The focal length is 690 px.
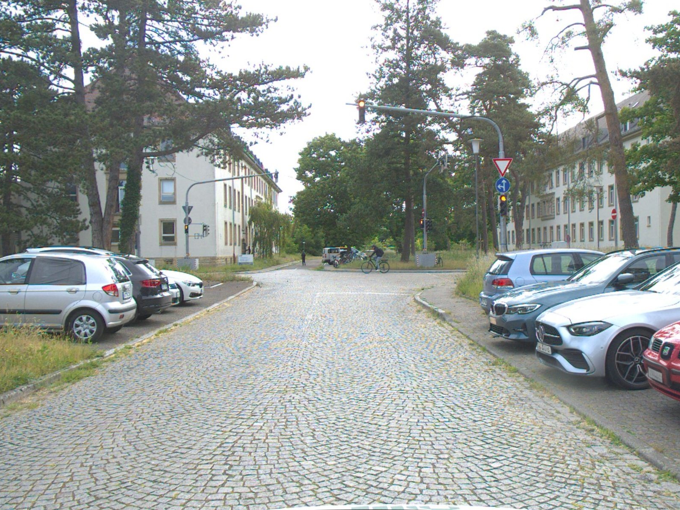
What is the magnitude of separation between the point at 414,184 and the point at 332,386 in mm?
46602

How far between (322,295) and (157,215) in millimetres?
40380

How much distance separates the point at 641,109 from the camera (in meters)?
37.0

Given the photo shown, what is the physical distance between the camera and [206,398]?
7.30 metres

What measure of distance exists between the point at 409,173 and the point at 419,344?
47.5 meters

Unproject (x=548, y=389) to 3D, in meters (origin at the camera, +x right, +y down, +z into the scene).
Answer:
(2.37, 1.46, 7.70)

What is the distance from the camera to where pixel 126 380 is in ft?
28.8

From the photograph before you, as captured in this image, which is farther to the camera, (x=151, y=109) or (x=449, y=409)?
(x=151, y=109)

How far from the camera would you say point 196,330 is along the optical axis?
46.7 ft

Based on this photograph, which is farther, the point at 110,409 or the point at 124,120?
the point at 124,120

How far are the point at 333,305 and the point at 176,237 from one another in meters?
44.1

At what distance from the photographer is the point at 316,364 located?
9.23 meters

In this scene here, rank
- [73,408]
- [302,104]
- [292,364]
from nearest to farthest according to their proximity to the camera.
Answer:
[73,408] → [292,364] → [302,104]

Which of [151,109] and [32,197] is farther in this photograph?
[32,197]

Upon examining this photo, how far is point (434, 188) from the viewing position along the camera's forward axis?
172 feet

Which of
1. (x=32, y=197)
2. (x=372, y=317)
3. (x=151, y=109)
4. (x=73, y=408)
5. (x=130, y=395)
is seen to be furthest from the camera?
(x=32, y=197)

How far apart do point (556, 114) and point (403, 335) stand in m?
20.7

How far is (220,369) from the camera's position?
358 inches

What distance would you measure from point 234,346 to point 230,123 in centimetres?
1997

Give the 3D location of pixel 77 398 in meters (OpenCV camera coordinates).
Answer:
(-2.94, 1.53, 7.84)

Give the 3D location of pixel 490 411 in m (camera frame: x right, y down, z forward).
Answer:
(1.45, 1.44, 6.60)

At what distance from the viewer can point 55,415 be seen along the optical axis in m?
6.95

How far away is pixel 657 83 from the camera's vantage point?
13.9 meters
